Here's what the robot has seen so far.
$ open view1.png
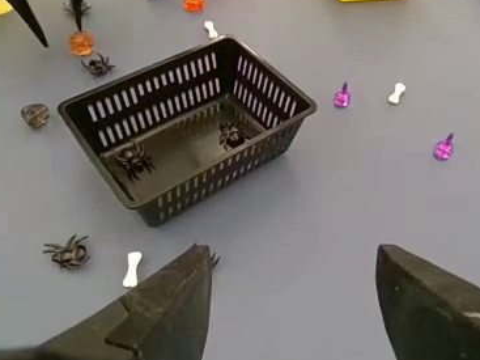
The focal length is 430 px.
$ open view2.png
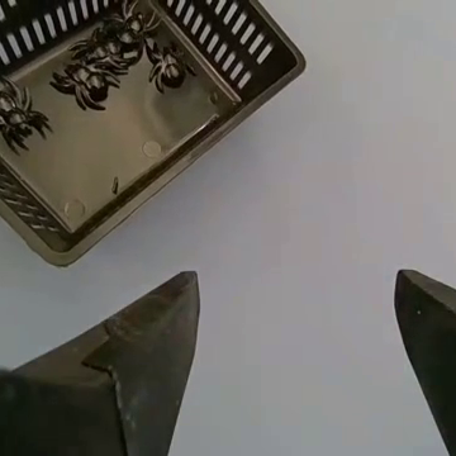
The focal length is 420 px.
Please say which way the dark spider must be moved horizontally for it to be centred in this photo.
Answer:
right
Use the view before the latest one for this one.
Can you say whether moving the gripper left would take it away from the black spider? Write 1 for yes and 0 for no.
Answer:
0
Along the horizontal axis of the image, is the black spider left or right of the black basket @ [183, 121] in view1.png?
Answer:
left
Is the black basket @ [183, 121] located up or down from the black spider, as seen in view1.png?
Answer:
up
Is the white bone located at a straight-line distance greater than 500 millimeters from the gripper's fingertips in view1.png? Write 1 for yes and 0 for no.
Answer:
0
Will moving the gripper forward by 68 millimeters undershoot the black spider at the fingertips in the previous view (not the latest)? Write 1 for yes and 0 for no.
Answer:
1
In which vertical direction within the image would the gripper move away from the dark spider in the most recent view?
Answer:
down
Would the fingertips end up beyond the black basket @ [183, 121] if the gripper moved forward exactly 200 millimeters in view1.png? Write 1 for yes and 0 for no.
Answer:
0
